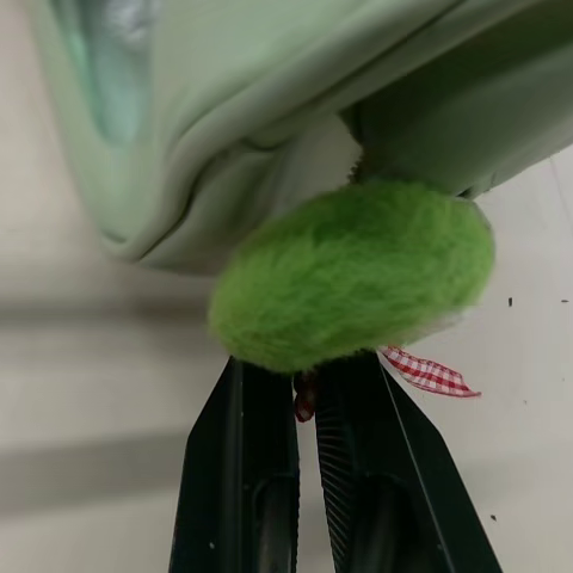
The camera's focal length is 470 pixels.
For my lab report, what is the width of the green plush keychain, in cm? 2.1 centimeters.
I need the length of the green plush keychain. Give it in cm. 4.1 centimeters.
the depth at the green plush keychain, in cm? 5.6 centimeters.
